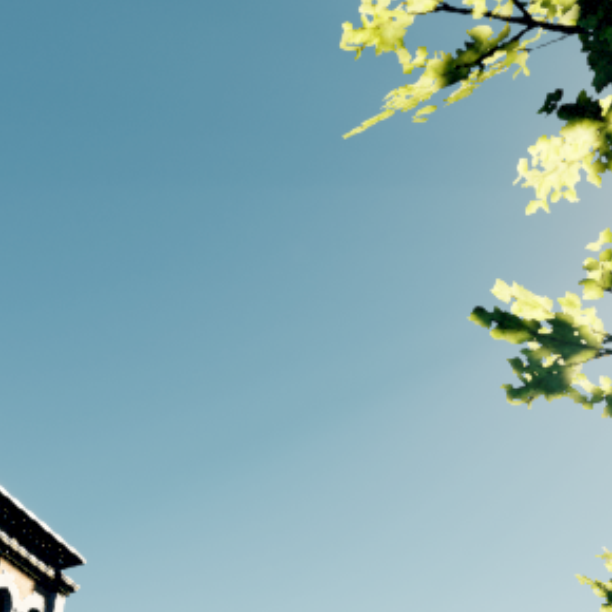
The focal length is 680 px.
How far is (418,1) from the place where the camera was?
498 centimetres

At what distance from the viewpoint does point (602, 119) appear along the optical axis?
4.83 m

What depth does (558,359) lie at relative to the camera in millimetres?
4233

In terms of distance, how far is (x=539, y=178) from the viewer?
16.7 feet

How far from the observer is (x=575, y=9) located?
16.2ft

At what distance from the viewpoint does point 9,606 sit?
1182cm

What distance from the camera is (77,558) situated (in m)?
13.9
